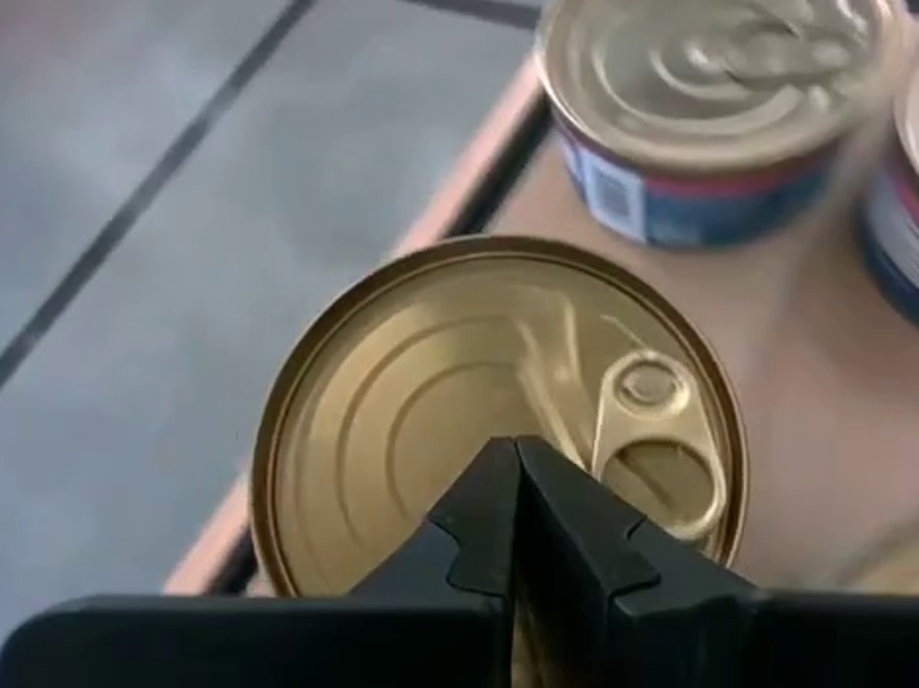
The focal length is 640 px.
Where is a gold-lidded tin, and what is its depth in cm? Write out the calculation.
Position in the image: (500, 335)
Endpoints: (263, 427), (730, 390)
Span in pixels = √((730 - 263)² + (427 - 390)²) = 468 px
Physical span ≈ 9.2 cm
Distance = focal length · physical span / span in pixels = 640 · 9.2 / 468 = 12.6 cm
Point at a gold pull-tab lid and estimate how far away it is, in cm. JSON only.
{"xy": [652, 401], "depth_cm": 11.4}
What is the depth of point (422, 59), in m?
1.617
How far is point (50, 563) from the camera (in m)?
1.284
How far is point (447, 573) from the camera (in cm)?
6.2
